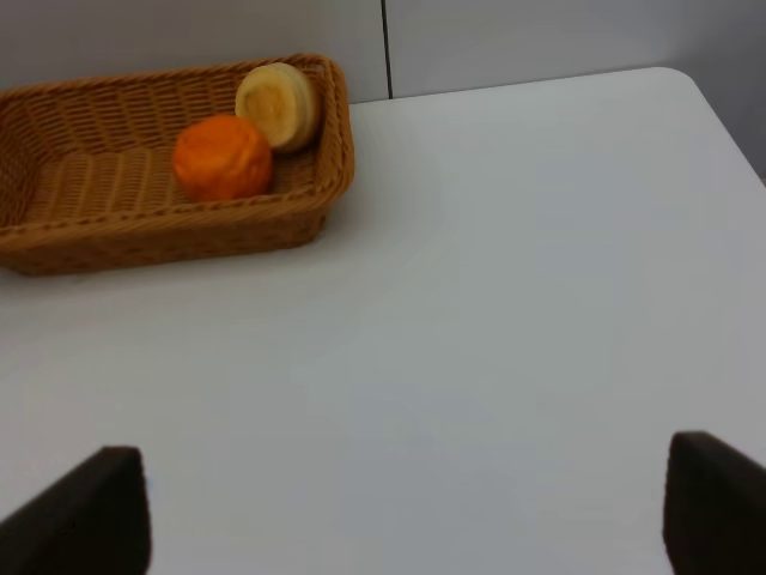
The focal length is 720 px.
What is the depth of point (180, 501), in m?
0.41
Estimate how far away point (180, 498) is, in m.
0.41
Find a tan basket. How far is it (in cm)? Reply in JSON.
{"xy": [91, 198], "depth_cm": 59.1}
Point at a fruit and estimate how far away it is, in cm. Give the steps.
Position in the image: (222, 156)
Endpoints: (172, 158), (272, 158)
Size in the image = 272 − 172 = 100 px
Real size ≈ 7.3 cm
Depth = focal length × real size / size in the image = 720 × 7.3 / 100 = 52.6 cm
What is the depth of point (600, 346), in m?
0.46
